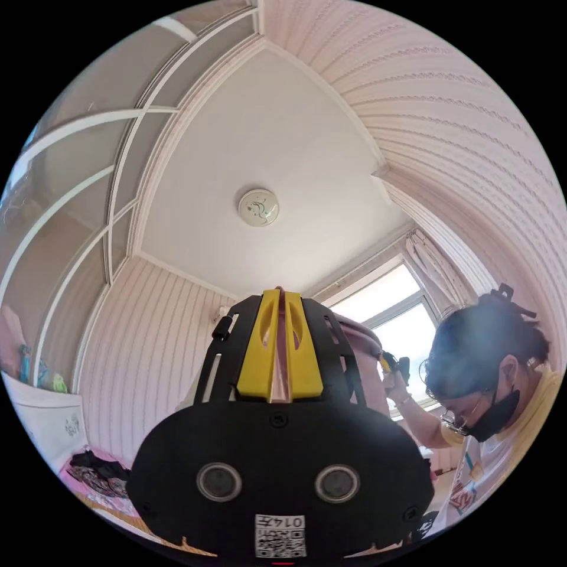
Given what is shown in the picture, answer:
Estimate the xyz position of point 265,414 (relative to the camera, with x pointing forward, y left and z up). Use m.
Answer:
(0.047, 0.007, -0.043)

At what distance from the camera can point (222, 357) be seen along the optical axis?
0.069m

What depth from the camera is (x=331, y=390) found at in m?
0.060

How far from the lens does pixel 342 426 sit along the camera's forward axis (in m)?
0.043

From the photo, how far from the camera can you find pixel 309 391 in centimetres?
6.0

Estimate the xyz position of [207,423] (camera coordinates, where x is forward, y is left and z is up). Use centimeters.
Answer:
(4.2, 2.7, -4.6)

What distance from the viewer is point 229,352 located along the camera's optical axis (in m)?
0.071

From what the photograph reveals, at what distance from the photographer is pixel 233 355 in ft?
0.231

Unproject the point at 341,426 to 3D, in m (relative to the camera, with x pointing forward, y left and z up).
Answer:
(0.044, -0.019, -0.046)

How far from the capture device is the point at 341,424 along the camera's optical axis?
0.044 m

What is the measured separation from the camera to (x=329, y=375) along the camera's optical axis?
0.065 m

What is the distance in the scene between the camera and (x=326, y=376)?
0.214 feet
